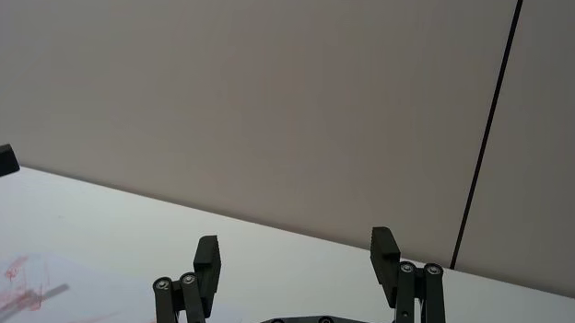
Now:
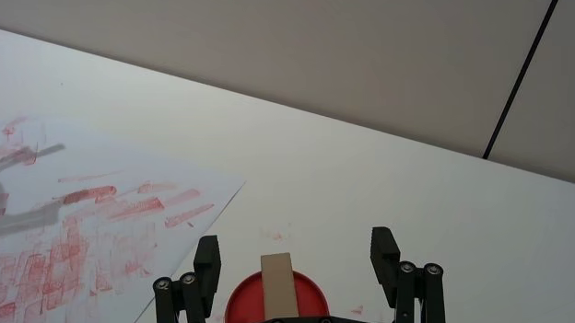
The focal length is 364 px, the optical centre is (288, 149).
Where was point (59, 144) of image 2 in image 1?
[63, 284]
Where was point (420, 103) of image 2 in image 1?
[391, 222]
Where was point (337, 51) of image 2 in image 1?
[316, 181]
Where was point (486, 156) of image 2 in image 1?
[452, 266]
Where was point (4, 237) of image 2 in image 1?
out of view
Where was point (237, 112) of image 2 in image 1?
[229, 238]
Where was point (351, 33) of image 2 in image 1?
[327, 166]
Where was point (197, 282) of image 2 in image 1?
on the gripper
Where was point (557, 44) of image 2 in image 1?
[492, 173]
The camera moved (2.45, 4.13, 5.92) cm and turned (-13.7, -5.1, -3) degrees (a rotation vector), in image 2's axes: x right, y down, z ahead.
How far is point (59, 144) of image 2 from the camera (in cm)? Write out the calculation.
Same point in image 1: (63, 284)
Lens distortion: small
Without the rotation = (63, 284) rotated by (13.7, 5.1, 3) degrees = (112, 178)
Shift in x = 112 - 59 = 53 px
Pixels from centre = 112 - 288 = -176 px
Depth = (focal length * move right - pixels from centre * move ahead) / shift = (364 * 2.45 - (-176) * 5.92) / 53 = (891.8 - (-1041.92)) / 53 = 1933.72 / 53 = 36.5 cm
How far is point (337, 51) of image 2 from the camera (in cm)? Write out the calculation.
Same point in image 1: (316, 181)
Lens distortion: small
Without the rotation = (316, 181) rotated by (13.7, 5.1, 3) degrees = (350, 96)
Shift in y = 96 - 51 = 45 px
Pixels from centre = 96 - 149 = -53 px
Depth = (focal length * move down - pixels from centre * move ahead) / shift = (364 * 4.13 - (-53) * 5.92) / 45 = (1503.32 - (-313.76)) / 45 = 1817.08 / 45 = 40.4 cm
